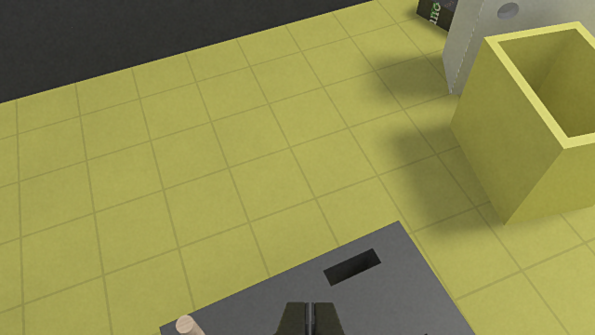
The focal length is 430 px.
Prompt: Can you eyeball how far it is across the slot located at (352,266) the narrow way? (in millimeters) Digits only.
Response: 10

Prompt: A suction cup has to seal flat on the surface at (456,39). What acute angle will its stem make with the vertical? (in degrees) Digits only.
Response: 90

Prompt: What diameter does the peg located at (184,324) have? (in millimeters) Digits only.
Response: 8

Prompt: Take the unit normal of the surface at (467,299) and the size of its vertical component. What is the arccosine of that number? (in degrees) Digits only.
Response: 0

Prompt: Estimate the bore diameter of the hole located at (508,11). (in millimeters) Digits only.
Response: 14

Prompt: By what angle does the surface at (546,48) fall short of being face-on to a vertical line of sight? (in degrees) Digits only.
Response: 90

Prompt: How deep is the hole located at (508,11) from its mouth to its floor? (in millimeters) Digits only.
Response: 8

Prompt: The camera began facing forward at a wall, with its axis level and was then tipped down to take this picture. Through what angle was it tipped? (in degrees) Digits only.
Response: 55

